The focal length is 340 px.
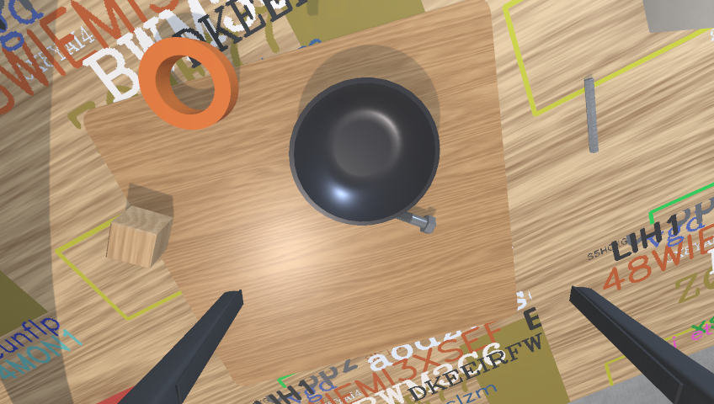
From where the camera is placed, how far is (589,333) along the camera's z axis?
0.321 metres

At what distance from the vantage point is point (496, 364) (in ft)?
1.071

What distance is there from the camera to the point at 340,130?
0.224m

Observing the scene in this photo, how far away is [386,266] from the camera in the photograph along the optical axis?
0.273 meters

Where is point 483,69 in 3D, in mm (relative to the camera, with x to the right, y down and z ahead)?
(82, -86, 220)

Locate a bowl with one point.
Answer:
[364,151]

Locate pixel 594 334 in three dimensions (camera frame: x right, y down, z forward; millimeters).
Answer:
(224, 125, 321)

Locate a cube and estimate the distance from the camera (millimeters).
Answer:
(139,236), 217 millimeters

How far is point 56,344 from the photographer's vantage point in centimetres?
27.8

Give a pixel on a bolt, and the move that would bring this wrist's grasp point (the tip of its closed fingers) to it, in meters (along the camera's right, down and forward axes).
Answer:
(419,221), offset (0.031, -0.015, 0.140)

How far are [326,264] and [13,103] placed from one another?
0.732 feet

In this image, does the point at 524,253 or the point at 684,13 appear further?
the point at 524,253

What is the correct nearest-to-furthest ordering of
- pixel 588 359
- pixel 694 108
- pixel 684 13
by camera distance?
pixel 684 13 → pixel 694 108 → pixel 588 359

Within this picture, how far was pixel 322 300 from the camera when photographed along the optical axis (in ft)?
0.923

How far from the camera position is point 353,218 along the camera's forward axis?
0.748 ft

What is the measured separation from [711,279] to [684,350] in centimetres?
8.7

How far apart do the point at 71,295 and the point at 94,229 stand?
65 millimetres

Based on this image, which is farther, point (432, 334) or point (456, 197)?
point (432, 334)

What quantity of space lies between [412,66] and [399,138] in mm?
46

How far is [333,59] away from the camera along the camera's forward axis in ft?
0.693
